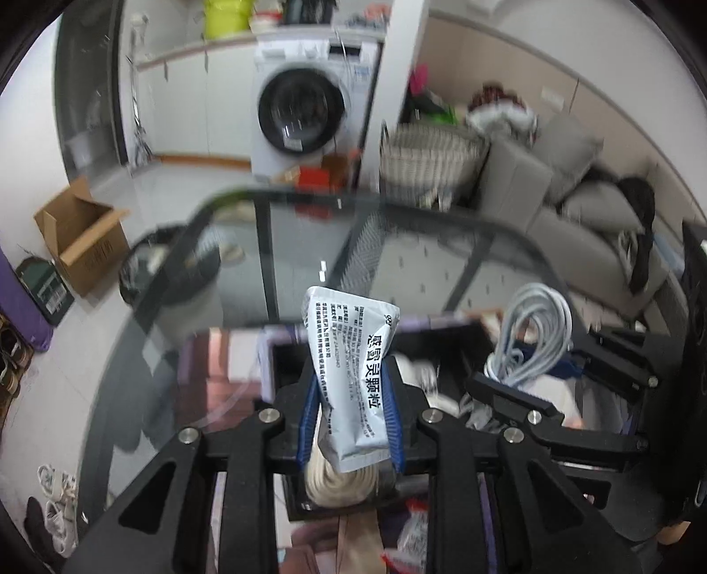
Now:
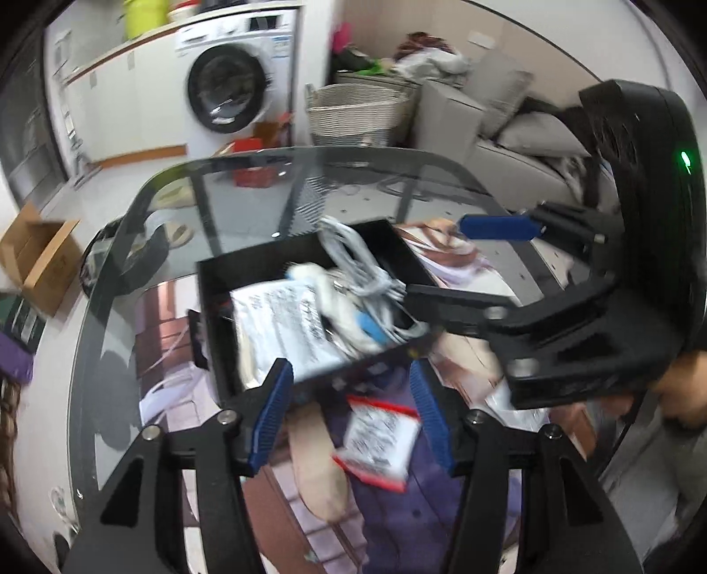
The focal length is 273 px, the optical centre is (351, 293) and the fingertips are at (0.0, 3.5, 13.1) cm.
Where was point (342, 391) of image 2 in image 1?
[404, 495]
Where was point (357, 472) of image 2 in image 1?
[401, 569]
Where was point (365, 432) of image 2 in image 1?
[419, 538]
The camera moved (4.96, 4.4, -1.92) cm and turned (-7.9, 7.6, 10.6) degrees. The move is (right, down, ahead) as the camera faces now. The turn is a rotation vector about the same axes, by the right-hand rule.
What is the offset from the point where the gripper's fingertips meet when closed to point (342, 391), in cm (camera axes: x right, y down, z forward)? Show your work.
Same point in image 1: (404, 495)
Lens distortion: too large to triangulate
Depth ≈ 21.3 cm
Right of the camera ≈ -0.7 cm
Down from the camera ≈ 8.0 cm
From the fingertips = (right, down, depth) − fingertips = (-0.7, 8.0, 21.3) − (0.0, 3.5, 13.1) = (-0.7, 4.5, 8.2) cm
If I closed now, would that point be between the fingertips? no
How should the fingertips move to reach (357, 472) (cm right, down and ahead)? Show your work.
Same point in image 1: (401, 569)
Lens distortion: too large to triangulate
Depth ≈ 16.8 cm
Right of the camera ≈ 0.4 cm
Down from the camera ≈ 13.1 cm
From the fingertips = (right, down, depth) − fingertips = (0.4, 13.1, 16.8) − (0.0, 3.5, 13.1) = (0.4, 9.6, 3.7) cm
If I closed now, would that point be between the fingertips? no
